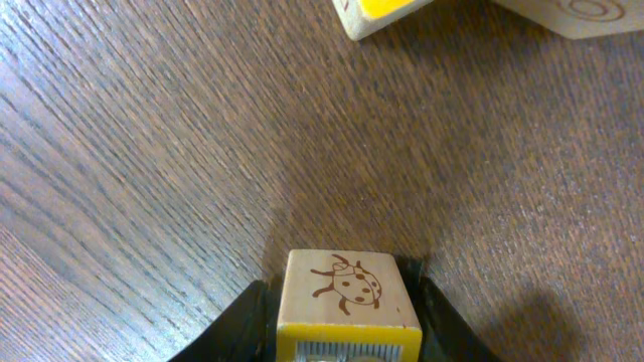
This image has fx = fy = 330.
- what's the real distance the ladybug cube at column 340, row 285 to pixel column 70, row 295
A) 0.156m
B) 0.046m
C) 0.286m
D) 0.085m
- D
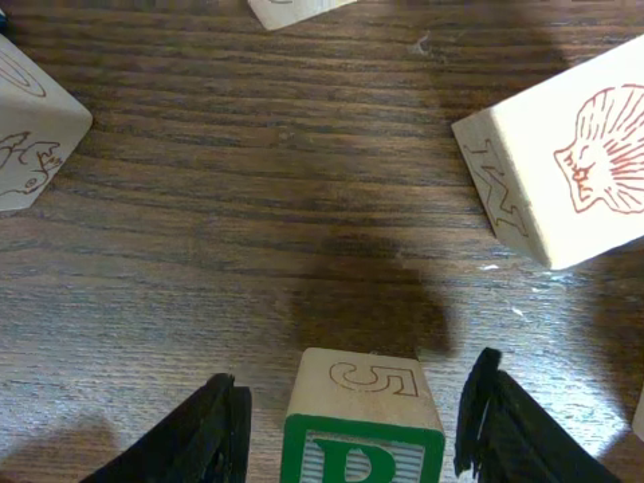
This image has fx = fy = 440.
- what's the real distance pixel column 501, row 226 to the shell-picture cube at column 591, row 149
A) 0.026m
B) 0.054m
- A
